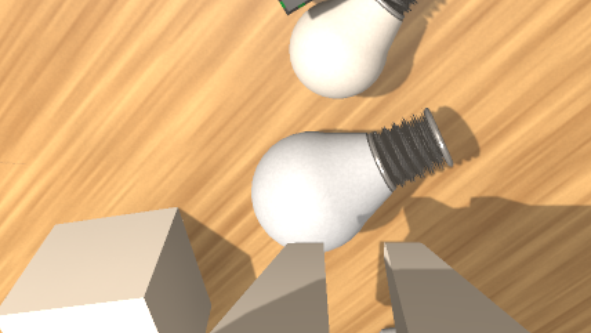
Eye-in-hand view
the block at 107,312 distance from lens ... 149 mm
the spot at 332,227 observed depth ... 145 mm
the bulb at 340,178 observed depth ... 143 mm
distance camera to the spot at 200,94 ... 163 mm
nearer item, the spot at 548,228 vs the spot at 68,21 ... the spot at 68,21
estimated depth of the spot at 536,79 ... 158 mm
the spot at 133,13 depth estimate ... 152 mm
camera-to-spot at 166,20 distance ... 153 mm
